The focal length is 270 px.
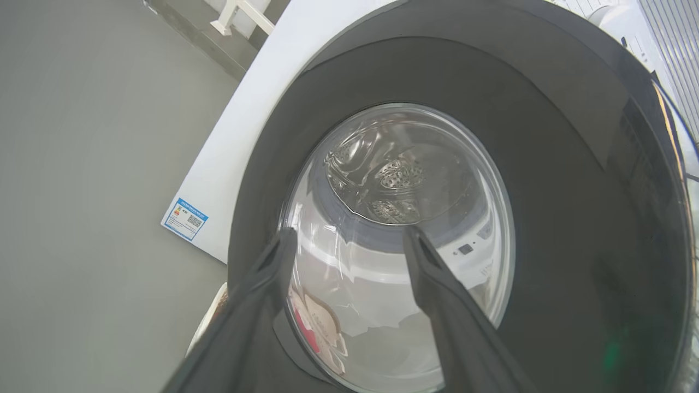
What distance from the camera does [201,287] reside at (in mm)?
592

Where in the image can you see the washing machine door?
(546, 164)
